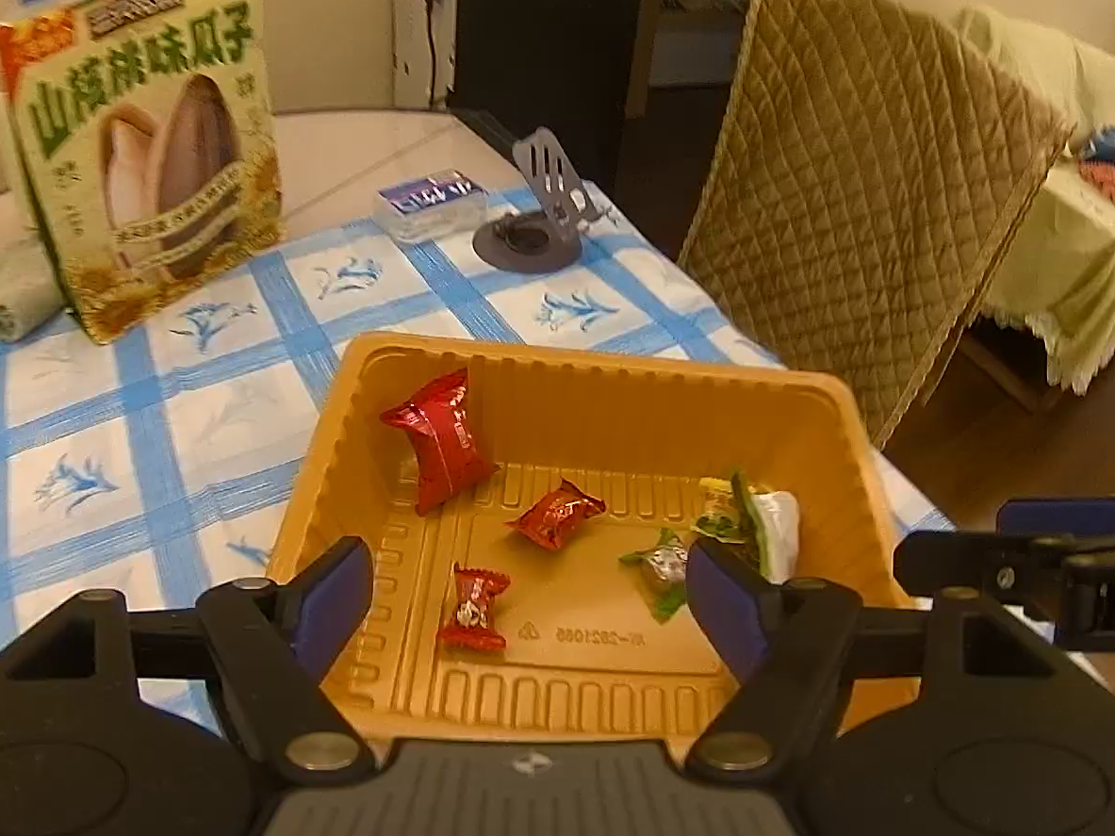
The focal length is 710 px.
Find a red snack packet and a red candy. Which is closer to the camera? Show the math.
Red snack packet: at (451, 465), depth ~ 35.6 cm
Red candy: at (478, 588), depth ~ 31.4 cm
Depths: 31.4 < 35.6
Closer: red candy
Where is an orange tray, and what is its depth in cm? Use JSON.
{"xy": [587, 664], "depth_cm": 30.9}
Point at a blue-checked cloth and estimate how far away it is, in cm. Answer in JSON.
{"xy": [27, 473], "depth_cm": 35.4}
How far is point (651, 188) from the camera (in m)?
2.39
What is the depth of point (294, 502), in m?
0.29
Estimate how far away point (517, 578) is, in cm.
34.1
